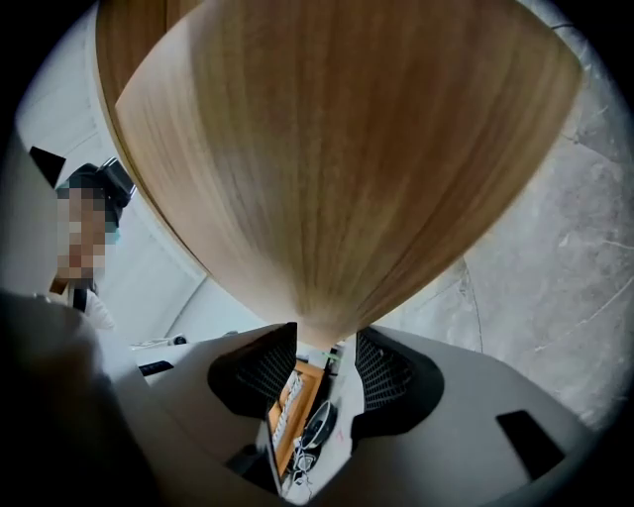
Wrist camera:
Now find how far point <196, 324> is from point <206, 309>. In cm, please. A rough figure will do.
30

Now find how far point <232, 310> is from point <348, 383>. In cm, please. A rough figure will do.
223

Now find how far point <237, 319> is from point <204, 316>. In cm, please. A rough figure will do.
57

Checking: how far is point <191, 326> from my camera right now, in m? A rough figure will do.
1.82

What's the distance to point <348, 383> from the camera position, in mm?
827

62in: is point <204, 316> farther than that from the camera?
Yep.

